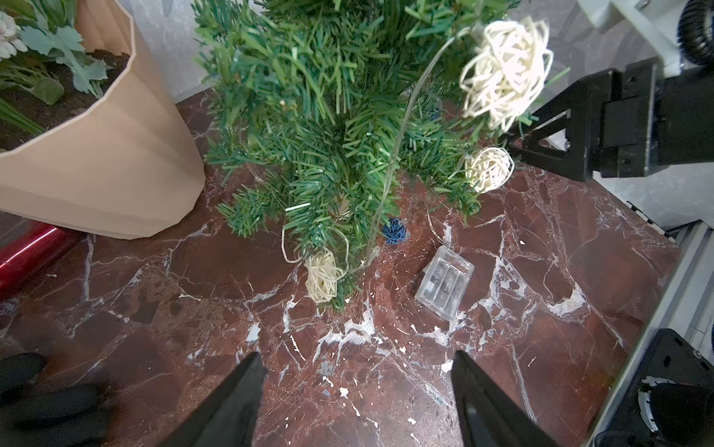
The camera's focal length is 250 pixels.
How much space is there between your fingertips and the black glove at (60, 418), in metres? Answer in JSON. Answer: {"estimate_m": 0.35}
